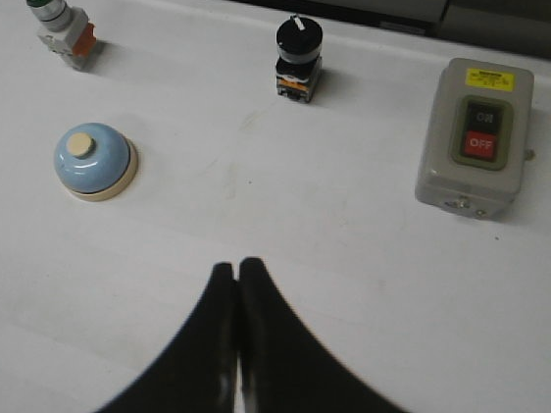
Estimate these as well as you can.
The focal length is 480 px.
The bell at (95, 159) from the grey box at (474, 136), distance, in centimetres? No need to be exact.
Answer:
27
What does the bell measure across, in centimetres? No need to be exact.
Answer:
6
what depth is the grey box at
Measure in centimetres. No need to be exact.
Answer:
32
